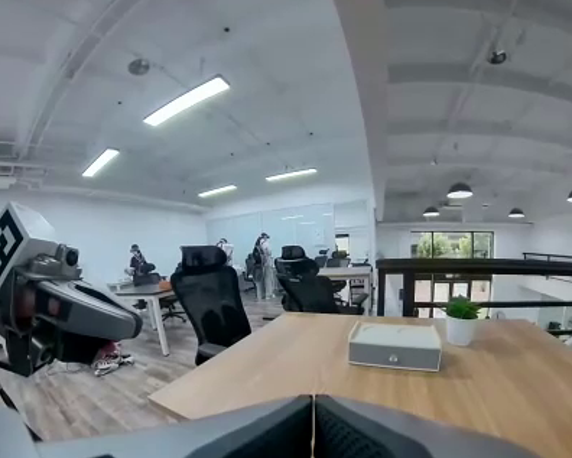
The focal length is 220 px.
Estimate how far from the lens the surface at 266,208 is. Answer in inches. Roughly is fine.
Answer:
I'd say 237 inches.
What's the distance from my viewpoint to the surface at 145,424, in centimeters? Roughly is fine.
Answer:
I'd say 102 centimeters.
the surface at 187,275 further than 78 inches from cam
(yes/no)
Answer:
No
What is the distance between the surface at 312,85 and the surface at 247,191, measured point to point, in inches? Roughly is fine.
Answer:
Estimated: 136 inches.
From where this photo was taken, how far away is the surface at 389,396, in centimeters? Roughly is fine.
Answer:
That's 34 centimeters.
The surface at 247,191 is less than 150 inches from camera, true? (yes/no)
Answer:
No
